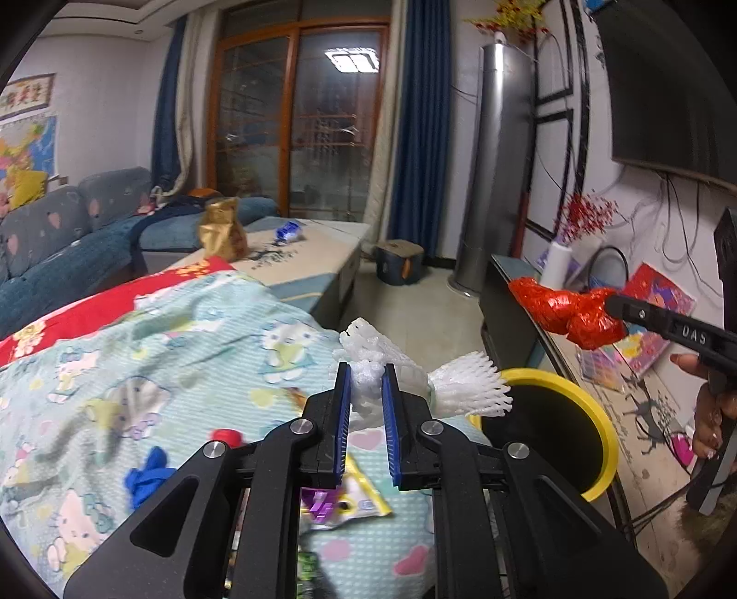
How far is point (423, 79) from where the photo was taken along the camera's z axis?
4.915ft

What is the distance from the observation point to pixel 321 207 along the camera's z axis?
2430 millimetres

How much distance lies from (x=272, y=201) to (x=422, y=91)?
4.861 ft

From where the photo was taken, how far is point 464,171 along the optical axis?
6.186 feet

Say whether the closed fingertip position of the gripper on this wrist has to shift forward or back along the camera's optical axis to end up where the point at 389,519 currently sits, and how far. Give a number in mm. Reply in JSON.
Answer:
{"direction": "forward", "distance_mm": 46}

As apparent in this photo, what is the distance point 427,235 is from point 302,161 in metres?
1.282

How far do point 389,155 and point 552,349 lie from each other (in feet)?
5.525

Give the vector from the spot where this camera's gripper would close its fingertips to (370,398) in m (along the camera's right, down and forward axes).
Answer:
(0.002, 0.010, -0.005)

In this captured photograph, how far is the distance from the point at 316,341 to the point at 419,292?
5.037 ft

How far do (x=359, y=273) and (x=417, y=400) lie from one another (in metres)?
1.967

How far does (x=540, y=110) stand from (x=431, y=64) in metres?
0.820

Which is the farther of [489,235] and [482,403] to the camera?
[489,235]

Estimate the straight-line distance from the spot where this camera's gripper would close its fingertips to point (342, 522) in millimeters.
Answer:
131

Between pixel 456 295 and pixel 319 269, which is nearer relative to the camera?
pixel 319 269

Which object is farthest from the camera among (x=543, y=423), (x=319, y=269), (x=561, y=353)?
(x=319, y=269)

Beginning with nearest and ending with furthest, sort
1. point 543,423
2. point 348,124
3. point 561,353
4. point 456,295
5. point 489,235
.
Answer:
point 543,423, point 561,353, point 489,235, point 456,295, point 348,124

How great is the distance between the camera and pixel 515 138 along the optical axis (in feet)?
4.580

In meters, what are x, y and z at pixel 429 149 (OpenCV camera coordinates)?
(0.440, -1.078, 1.747)

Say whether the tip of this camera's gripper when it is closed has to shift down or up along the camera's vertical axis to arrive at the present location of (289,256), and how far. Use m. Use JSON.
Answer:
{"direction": "up", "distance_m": 0.218}

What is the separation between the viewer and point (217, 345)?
0.329 metres

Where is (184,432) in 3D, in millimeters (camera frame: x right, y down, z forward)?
(-188, 134, 224)

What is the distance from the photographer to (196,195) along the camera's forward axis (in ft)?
6.623

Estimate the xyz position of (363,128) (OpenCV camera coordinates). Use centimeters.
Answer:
(-2.7, -146.5, 205.9)

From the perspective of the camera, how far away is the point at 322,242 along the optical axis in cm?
127.7

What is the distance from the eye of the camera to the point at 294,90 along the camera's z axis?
1898mm

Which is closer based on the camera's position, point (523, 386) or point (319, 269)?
point (523, 386)

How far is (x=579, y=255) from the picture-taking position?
96.8 centimetres
